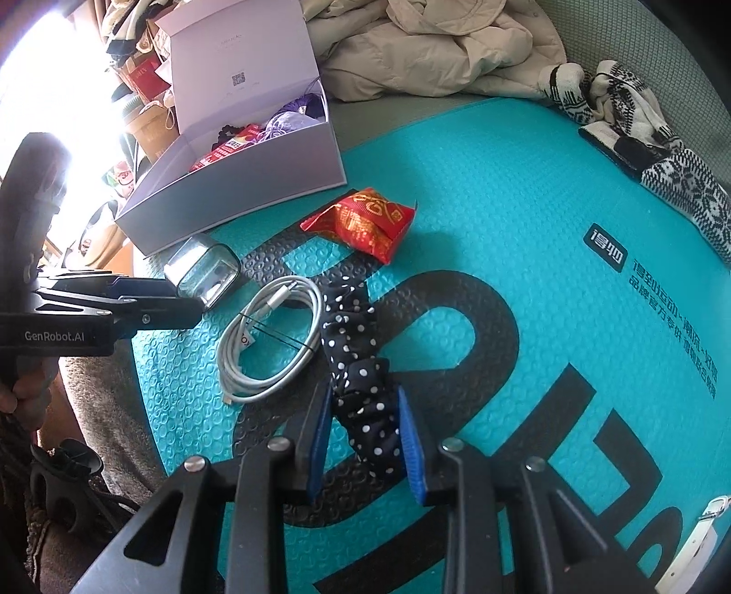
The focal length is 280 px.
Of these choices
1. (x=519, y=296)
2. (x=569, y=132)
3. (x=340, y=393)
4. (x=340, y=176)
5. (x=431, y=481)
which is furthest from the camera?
(x=569, y=132)

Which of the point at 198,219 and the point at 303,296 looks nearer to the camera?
the point at 303,296

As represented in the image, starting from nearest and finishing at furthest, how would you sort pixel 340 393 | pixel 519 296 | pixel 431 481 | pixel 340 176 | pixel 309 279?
pixel 431 481, pixel 340 393, pixel 519 296, pixel 309 279, pixel 340 176

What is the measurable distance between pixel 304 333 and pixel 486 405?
10.6cm

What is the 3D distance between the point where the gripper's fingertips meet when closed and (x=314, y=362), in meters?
0.035

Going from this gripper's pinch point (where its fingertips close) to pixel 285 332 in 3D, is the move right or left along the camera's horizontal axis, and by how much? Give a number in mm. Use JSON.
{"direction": "left", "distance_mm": 46}

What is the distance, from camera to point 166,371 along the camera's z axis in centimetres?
15.8

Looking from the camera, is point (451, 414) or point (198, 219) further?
point (198, 219)

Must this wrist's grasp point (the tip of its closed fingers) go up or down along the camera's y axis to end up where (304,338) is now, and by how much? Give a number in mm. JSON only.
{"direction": "up", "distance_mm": 24}

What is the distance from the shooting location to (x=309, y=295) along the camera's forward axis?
0.533 feet

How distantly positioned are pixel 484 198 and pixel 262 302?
177mm

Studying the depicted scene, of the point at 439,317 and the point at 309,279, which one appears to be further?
the point at 309,279

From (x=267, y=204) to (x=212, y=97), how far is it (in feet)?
0.888

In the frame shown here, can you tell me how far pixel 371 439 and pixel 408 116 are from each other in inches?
13.94

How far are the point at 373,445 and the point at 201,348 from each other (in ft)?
0.424

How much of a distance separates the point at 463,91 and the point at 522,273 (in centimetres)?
37.0

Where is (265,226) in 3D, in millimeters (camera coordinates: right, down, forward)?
(-79, -72, 210)

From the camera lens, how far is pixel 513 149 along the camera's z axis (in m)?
0.221

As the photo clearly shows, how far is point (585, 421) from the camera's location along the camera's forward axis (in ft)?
0.344

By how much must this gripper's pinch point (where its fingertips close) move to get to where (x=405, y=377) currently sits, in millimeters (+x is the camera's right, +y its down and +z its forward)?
(20, -5, 8)

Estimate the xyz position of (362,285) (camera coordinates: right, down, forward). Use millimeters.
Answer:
(0, -15, 141)

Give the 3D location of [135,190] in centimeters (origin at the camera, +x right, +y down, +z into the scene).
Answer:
(-25.1, -13.8, 21.1)

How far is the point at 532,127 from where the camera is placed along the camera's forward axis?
0.247m

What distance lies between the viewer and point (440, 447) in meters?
0.075

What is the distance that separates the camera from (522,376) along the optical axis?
125 millimetres

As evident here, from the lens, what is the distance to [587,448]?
98 millimetres

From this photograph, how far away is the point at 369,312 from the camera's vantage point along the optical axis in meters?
0.133
